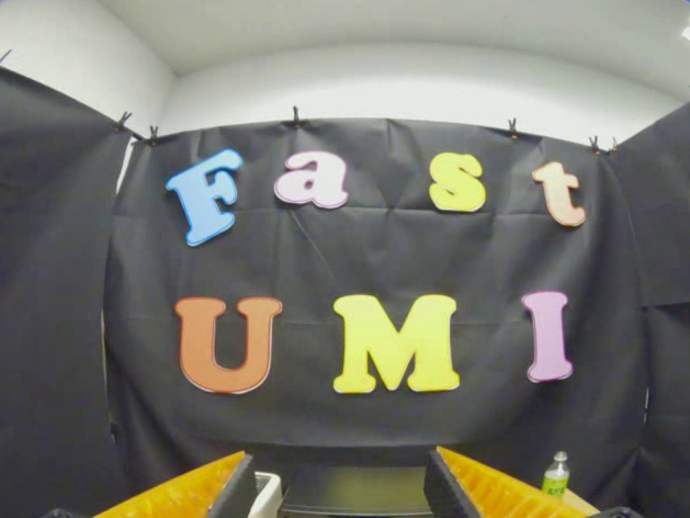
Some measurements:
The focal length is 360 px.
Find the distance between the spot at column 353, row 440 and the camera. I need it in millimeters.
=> Close to 822 mm.
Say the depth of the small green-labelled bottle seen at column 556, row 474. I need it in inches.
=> It's about 21.1 in away.
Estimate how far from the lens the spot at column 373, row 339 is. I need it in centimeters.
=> Somewhere near 96.8 cm.
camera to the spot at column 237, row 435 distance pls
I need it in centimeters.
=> The depth is 83.2 cm.
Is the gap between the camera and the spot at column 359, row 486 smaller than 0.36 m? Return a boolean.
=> false
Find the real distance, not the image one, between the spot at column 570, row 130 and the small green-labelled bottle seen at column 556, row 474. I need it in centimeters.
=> Approximately 170.9 cm.
